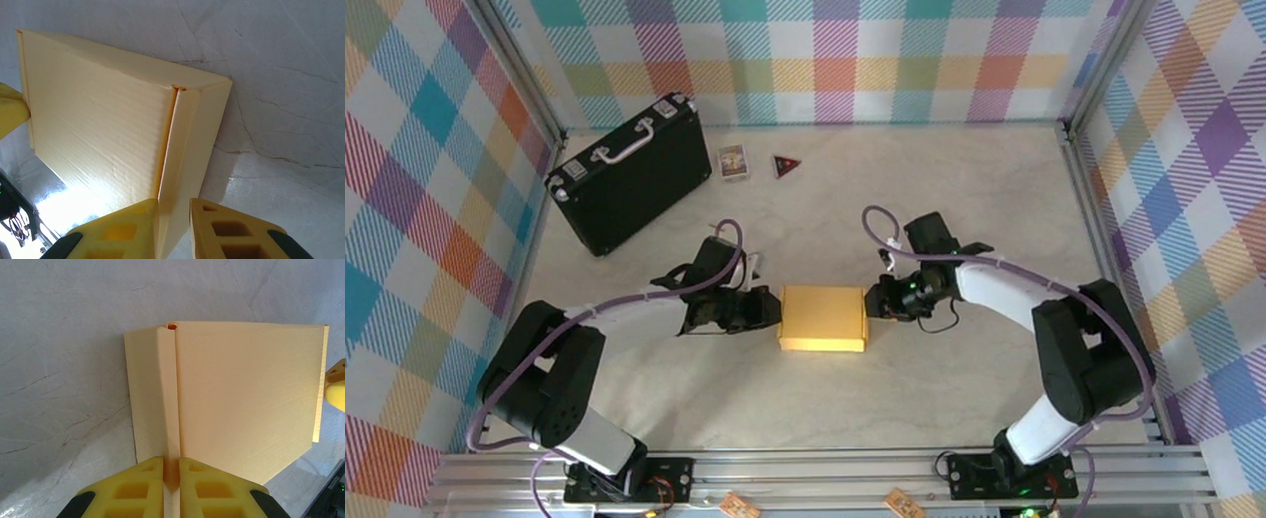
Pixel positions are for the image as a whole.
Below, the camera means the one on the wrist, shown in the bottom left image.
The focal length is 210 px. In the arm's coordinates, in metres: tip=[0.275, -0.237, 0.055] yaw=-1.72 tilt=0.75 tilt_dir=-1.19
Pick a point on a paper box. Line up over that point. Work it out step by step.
Paper box: at (242, 399)
Going straight down, the gripper lands at: (138, 450)
Gap right in the image: about 0.045 m
Gap up in the image: about 0.027 m
Image right, in the arm's axes = (cos(yaw), sin(yaw)) = (cos(-1.72), sin(-1.72)) = (-0.149, -0.989)
Image up, in the arm's axes = (-sin(yaw), cos(yaw)) = (0.989, -0.149)
Move = gap right * image right + gap up * image up = 0.045 * (-0.149, -0.989) + 0.027 * (0.989, -0.149) = (0.020, -0.049) m
New position = tip + move = (0.275, -0.237) + (0.020, -0.049) = (0.295, -0.286) m
Length of the move = sqrt(0.020^2 + (-0.049)^2) = 0.053 m
Lined up before the move (within 0.02 m)? 0.053 >= 0.02, so no
